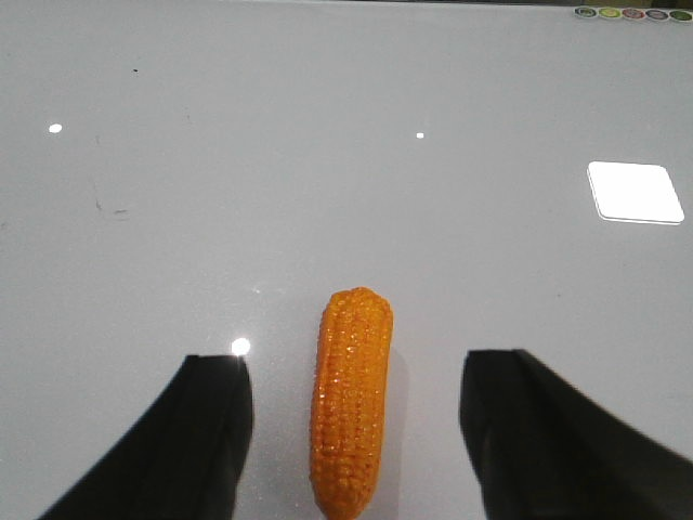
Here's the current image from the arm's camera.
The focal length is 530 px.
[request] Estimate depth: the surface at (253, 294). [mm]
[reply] 385 millimeters
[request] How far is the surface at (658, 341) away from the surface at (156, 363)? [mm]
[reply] 332 millimeters
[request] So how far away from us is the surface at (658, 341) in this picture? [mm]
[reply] 358 millimeters
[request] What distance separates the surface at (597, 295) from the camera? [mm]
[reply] 382 millimeters
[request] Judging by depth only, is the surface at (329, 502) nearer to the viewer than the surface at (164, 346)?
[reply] Yes
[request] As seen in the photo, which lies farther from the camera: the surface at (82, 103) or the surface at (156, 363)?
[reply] The surface at (82, 103)
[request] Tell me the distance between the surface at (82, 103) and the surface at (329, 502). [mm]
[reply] 459 millimeters
